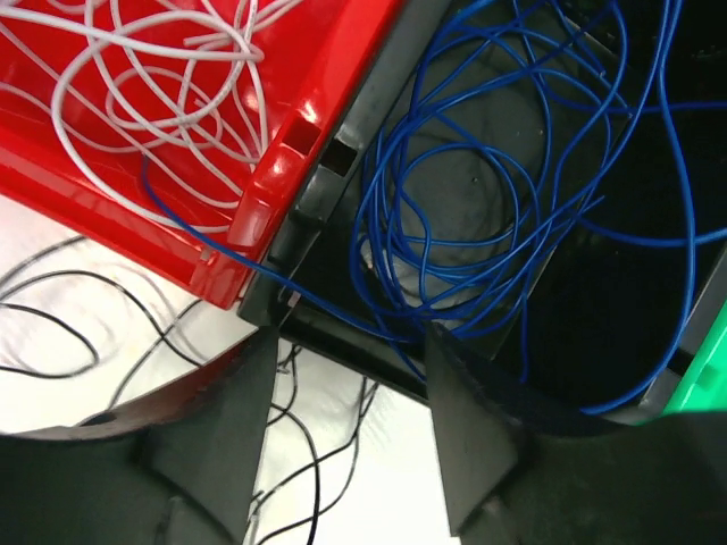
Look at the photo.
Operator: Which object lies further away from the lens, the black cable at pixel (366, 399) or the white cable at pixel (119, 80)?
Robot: the black cable
